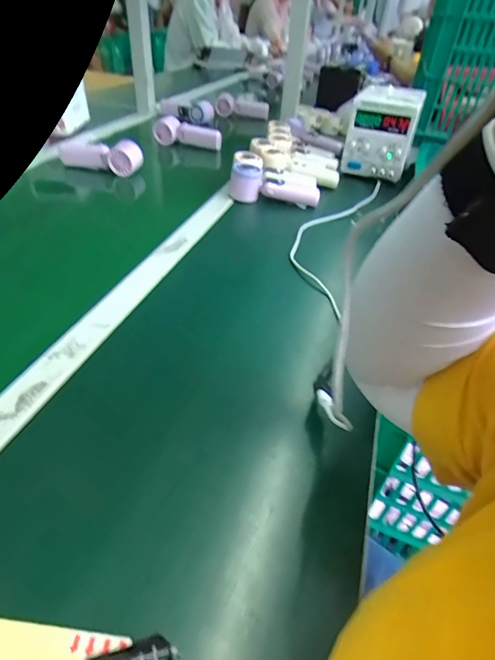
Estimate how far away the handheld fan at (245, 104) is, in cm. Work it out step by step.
Edge pixels: (214, 104), (269, 108)
Actual size: about 18.6 cm
Apparent size = sqrt((269 - 214)^2 + (108 - 104)^2) = 55 px
Focal length: about 400 px
Depth = focal length * actual size / apparent size = 400 * 18.6 / 55 = 135.3 cm
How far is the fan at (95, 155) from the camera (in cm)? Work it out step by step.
Edge pixels: (60, 160), (144, 156)
Actual size: about 17.3 cm
Apparent size = sqrt((144 - 60)^2 + (160 - 156)^2) = 84 px
Depth = focal length * actual size / apparent size = 400 * 17.3 / 84 = 82.4 cm
